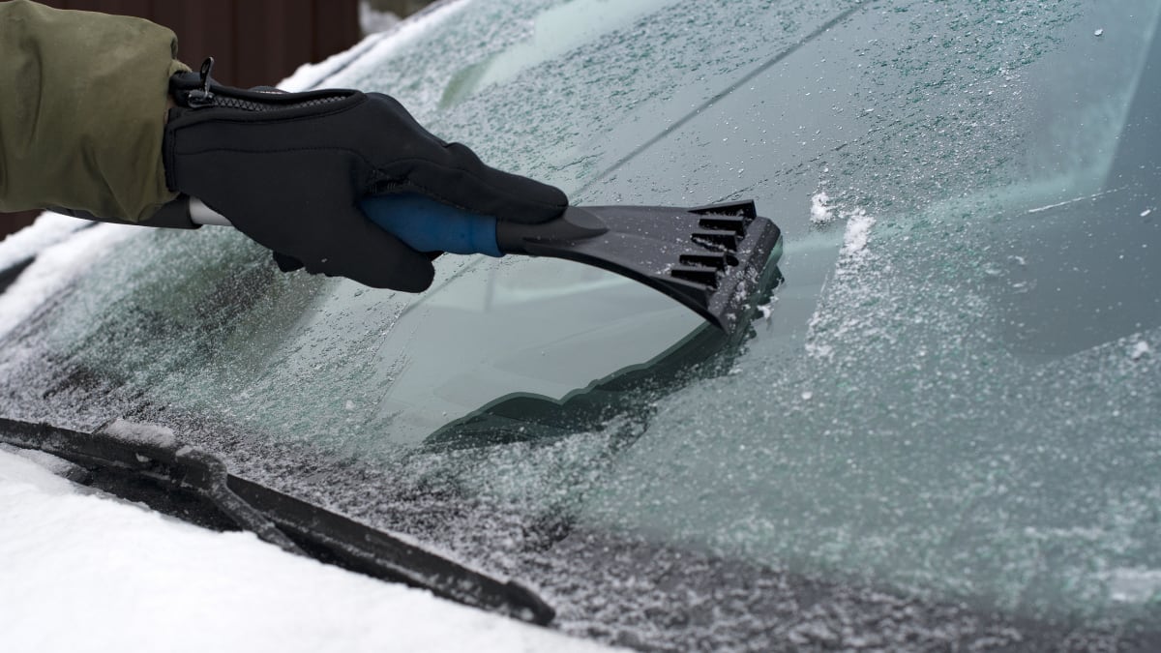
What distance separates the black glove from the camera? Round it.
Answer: The black glove sits about 78 centimetres away.
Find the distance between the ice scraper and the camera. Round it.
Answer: Estimated at 76 centimetres.
